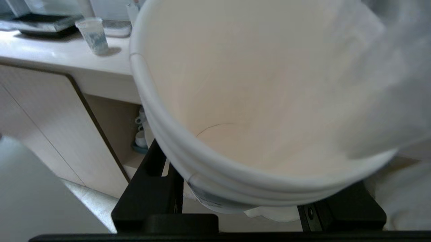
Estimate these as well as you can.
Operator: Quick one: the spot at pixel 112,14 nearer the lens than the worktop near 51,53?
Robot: No.
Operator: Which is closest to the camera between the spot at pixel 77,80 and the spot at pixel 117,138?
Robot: The spot at pixel 77,80.
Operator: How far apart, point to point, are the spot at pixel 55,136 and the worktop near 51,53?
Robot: Around 454 millimeters.
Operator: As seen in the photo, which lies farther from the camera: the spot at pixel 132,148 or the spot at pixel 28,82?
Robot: The spot at pixel 132,148.
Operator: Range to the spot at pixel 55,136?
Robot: Around 1009 millimeters.
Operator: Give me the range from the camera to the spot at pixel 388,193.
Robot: Around 664 millimeters.
